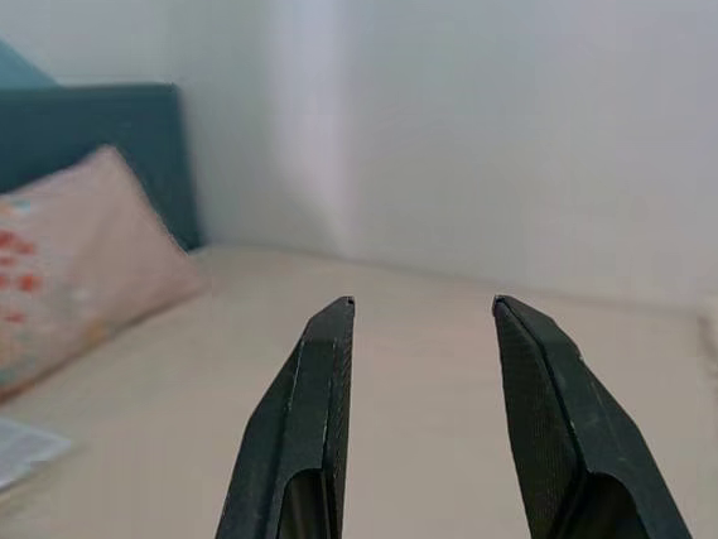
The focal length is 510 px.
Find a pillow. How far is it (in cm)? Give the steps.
Position in the image: (75, 259)
Opposite edges: (3, 196), (86, 347)
Span in the image = √((86 − 3)² + (347 − 196)²) = 172 px
True span ≈ 30.7 cm
Distance = focal length × true span ÷ span in the image = 510 × 30.7 ÷ 172 = 91.0 cm
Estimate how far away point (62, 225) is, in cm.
92.9
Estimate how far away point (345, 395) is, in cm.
8.3
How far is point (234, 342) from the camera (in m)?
0.928
